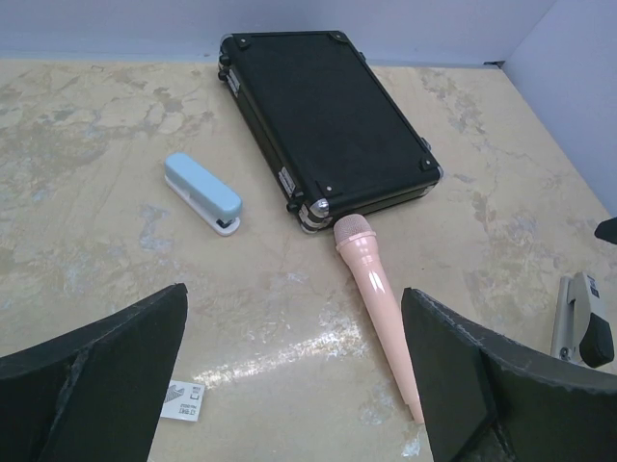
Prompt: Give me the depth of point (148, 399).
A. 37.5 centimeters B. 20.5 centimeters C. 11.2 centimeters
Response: C

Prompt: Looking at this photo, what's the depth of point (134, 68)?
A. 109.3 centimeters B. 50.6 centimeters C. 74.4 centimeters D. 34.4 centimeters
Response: B

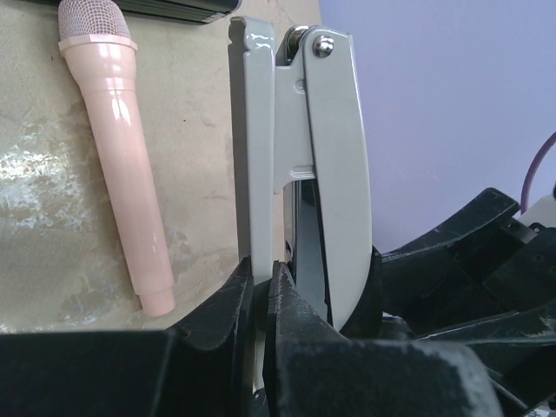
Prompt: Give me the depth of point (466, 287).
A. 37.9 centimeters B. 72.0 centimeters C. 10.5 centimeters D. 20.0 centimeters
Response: D

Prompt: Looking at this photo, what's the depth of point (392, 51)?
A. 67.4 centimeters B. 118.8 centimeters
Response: A

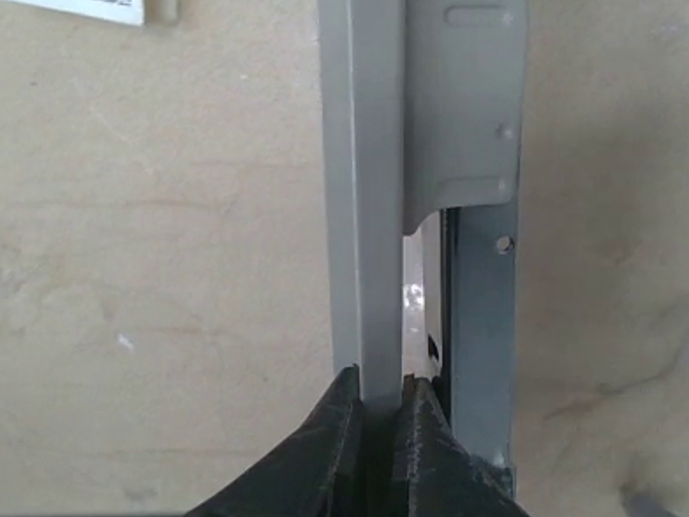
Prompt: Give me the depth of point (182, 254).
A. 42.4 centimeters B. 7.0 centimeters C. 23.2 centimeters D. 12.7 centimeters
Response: C

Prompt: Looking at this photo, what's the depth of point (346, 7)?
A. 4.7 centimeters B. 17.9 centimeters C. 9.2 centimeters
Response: C

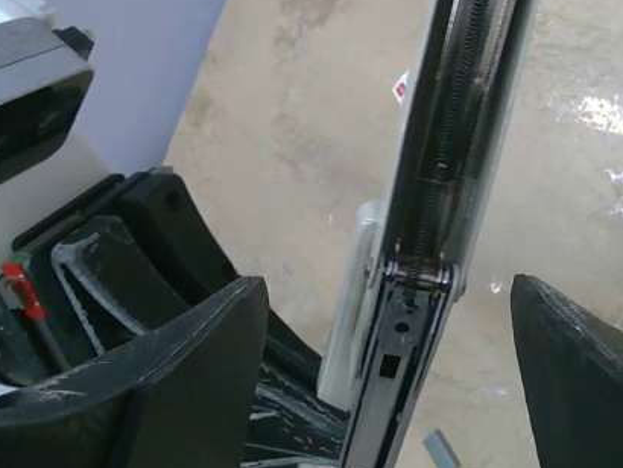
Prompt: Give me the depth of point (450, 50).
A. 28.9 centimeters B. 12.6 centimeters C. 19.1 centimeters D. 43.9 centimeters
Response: B

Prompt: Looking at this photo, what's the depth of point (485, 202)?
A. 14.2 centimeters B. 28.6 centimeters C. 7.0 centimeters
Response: A

